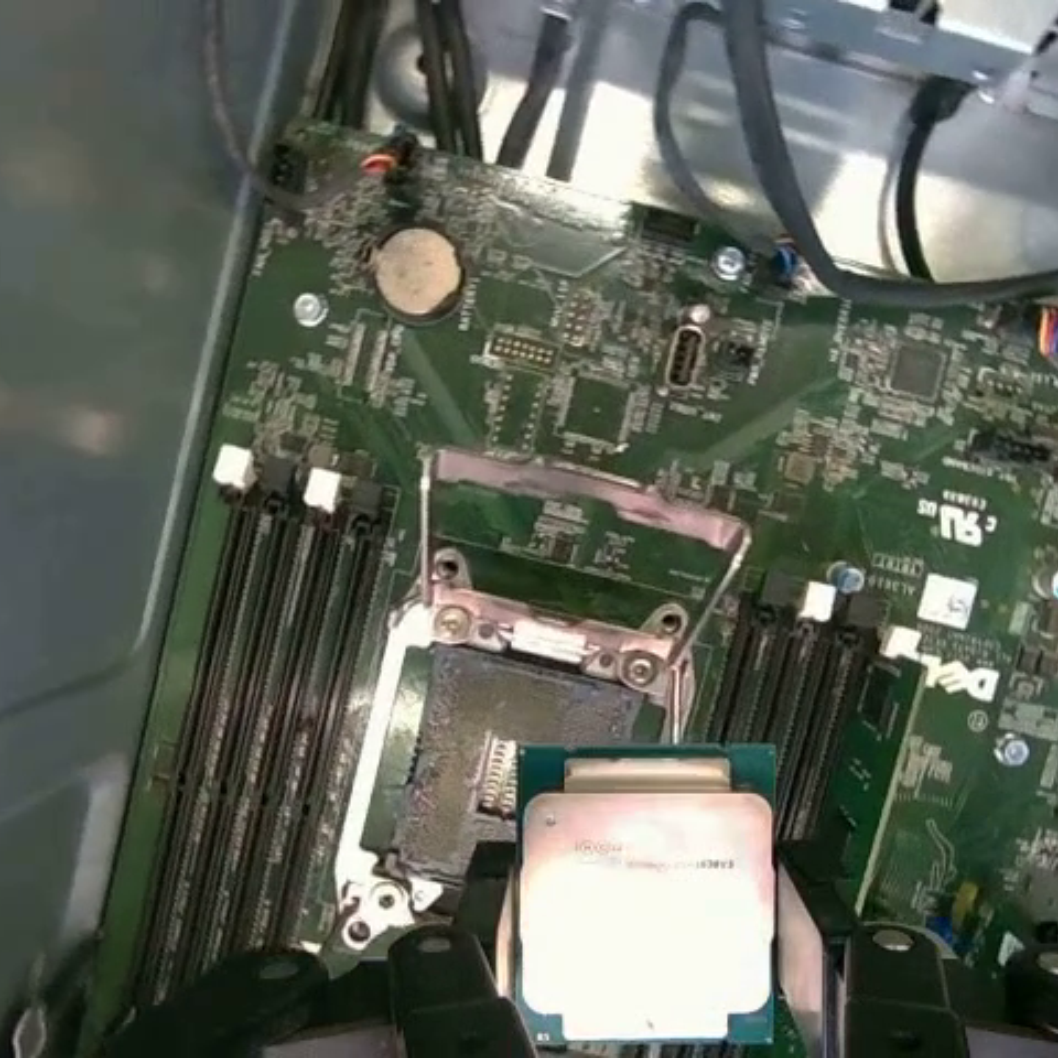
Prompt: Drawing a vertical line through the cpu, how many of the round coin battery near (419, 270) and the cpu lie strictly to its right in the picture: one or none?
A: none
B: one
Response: A: none

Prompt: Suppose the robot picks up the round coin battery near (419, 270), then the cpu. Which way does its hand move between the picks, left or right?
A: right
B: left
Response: A: right

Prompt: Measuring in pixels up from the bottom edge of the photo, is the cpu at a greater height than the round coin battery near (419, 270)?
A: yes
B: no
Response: B: no

